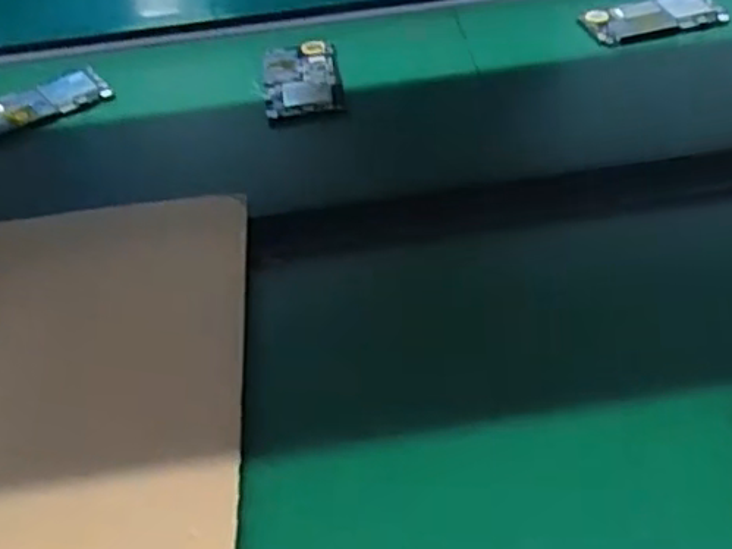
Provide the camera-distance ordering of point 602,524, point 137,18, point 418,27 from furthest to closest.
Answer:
point 137,18, point 418,27, point 602,524

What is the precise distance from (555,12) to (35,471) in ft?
1.971

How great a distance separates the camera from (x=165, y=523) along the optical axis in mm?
462

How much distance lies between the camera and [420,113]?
0.699 meters

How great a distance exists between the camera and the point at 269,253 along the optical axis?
1.883 feet

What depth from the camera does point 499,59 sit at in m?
0.730

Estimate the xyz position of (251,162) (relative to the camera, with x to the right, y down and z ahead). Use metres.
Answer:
(-0.091, -0.090, 0.664)

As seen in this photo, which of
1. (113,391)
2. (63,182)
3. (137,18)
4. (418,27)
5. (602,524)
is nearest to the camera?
(602,524)

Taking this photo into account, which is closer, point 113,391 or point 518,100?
point 113,391

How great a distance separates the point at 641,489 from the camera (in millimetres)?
408

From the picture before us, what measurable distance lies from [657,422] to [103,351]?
12.40 inches

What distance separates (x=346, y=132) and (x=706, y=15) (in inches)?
13.76

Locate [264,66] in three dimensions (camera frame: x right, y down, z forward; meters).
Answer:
(-0.089, -0.183, 0.729)

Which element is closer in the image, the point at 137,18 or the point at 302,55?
the point at 302,55

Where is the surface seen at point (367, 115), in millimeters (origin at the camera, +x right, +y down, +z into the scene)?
(1, -132, 684)

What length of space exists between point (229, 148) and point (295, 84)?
0.282 ft

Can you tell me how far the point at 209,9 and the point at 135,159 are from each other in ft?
1.615

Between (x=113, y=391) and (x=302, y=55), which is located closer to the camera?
(x=113, y=391)

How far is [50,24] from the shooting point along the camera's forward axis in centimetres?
95.4

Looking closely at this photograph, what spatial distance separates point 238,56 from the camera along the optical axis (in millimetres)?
748

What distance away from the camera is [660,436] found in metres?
0.419

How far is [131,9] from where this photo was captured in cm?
105.5

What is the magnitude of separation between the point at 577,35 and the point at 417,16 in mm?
158
